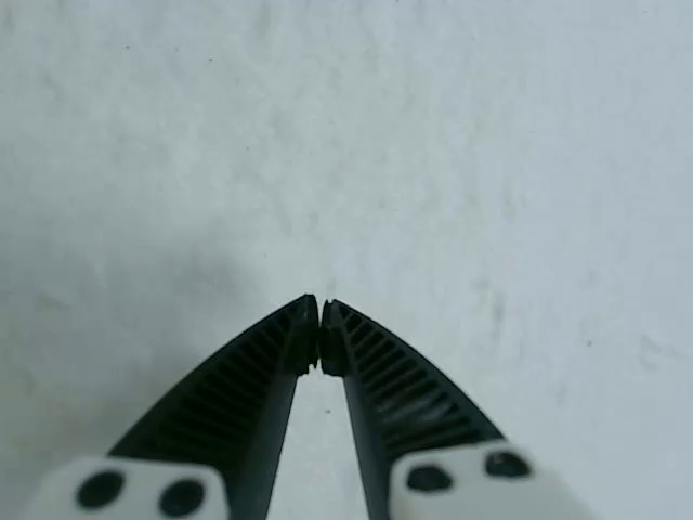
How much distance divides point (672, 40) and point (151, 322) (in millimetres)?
300

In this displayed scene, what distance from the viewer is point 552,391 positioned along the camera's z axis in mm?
204

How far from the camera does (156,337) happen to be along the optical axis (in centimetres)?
14.6

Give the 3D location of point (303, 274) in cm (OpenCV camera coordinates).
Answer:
(-1.2, 0.8, 16.7)

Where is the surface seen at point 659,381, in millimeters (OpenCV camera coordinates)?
(149, 60, 230)

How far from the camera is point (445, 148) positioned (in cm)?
19.7

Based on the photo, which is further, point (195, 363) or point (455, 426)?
point (195, 363)

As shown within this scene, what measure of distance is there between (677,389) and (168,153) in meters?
0.248

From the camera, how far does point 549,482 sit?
0.075m

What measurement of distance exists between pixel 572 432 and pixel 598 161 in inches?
4.82

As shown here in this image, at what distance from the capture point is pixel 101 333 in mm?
141

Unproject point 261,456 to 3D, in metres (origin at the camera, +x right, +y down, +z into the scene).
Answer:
(-0.014, 0.037, 0.090)

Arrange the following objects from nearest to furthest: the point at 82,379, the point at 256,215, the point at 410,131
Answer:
the point at 82,379 < the point at 256,215 < the point at 410,131

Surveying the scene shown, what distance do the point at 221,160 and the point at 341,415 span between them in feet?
0.307

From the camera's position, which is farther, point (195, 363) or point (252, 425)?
point (195, 363)

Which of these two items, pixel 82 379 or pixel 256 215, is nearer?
pixel 82 379

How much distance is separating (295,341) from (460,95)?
138 mm

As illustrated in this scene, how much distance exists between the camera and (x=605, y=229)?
0.747 ft

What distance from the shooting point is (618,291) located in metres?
0.226

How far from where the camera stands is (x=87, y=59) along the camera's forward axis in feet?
0.489

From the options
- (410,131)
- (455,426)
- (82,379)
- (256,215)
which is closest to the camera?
(455,426)

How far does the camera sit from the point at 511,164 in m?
0.210

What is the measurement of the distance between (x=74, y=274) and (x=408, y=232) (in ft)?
0.367
